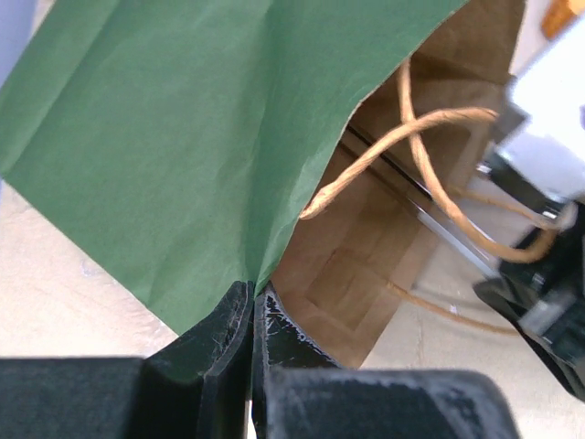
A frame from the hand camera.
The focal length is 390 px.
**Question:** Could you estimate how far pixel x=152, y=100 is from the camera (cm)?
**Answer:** about 21.8 cm

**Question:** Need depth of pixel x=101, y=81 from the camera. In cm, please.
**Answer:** about 22.7 cm

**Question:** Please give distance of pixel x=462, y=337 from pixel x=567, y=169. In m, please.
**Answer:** about 0.207 m

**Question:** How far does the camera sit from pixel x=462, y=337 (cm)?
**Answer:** about 27.5 cm

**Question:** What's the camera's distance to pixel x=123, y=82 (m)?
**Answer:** about 0.224 m

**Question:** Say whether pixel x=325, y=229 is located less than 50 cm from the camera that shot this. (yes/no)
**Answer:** yes

